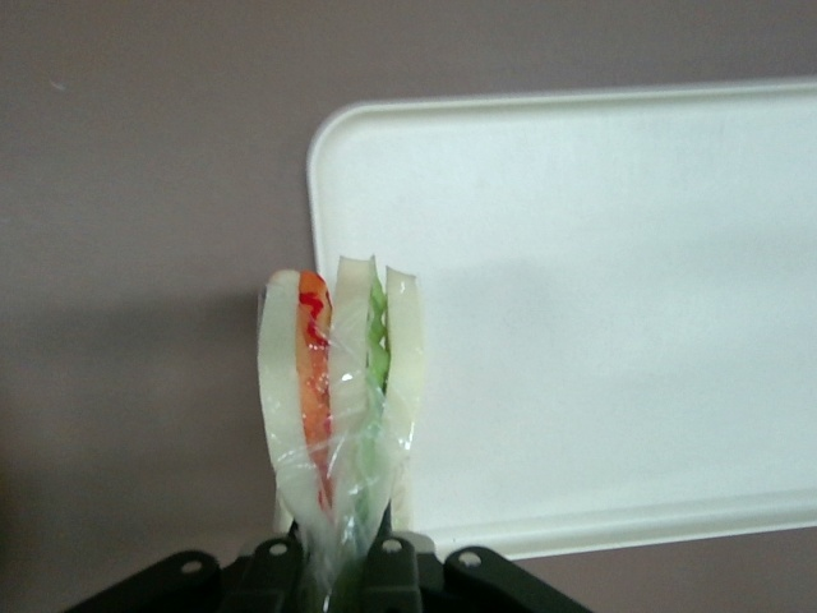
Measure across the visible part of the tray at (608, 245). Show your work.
True size ≈ 27.5 cm
Opposite edges: (560, 94), (584, 550)
Size in pixels = √((584 − 560)² + (550 − 94)²) = 457 px
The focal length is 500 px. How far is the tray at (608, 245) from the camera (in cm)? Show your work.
Depth = focal length × true size ÷ size in pixels = 500 × 27.5 ÷ 457 = 30.1 cm
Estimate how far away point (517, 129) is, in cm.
27.4
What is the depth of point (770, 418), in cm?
31.1
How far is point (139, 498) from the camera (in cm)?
29.1
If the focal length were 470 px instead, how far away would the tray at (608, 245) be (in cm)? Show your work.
Depth = focal length × true size ÷ size in pixels = 470 × 27.5 ÷ 457 = 28.3 cm
